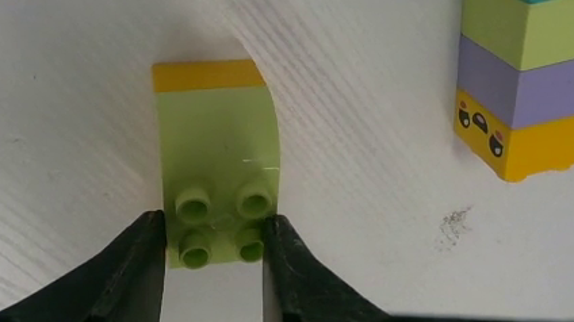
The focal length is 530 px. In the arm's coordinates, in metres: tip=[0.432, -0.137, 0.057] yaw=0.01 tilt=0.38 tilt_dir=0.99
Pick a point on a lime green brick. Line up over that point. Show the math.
Lime green brick: at (534, 35)
Spot straight below the gripper: (208, 225)
Offset right in the picture ≈ 0.087 m
Offset up in the picture ≈ 0.049 m
Picture right, in the arm's axes = (cos(yaw), sin(yaw)) = (cos(0.01), sin(0.01)) = (1.000, 0.010)
Picture up, in the arm's axes = (-sin(yaw), cos(yaw)) = (-0.010, 1.000)
Move = offset right × picture right + offset up × picture up = 0.087 × (1.000, 0.010) + 0.049 × (-0.010, 1.000) = (0.087, 0.050) m
Target = tip + move = (0.432, -0.137) + (0.087, 0.050) = (0.519, -0.087) m
Distance to move = √(0.087² + 0.050²) = 0.100 m
Already lined up (within 0.02 m)? 0.100 ≥ 0.02, so no
